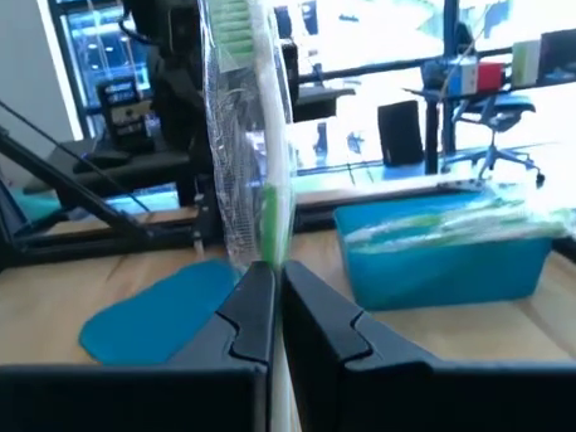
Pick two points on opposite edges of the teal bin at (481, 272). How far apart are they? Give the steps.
Physical size ≈ 17.9 cm
Edge pixels: (343, 258), (551, 241)
Size in the image = √((551 − 343)² + (258 − 241)²) = 209 px
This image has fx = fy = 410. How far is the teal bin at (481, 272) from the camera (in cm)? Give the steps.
Depth = focal length × physical size ÷ size in the image = 410 × 17.9 ÷ 209 = 35.1 cm
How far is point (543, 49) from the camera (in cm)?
201.4
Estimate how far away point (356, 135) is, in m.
3.53
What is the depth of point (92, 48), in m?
3.33
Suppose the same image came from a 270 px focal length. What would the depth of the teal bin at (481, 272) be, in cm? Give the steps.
Depth = focal length × physical size ÷ size in the image = 270 × 17.9 ÷ 209 = 23.1 cm
